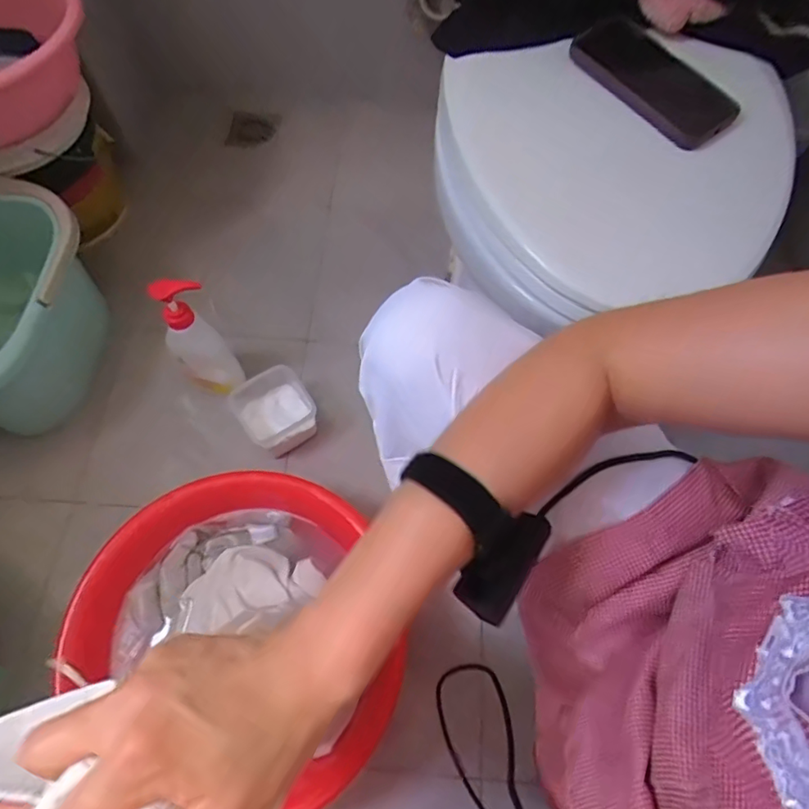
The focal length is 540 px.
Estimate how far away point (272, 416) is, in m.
0.795
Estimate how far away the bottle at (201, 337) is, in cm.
76.8
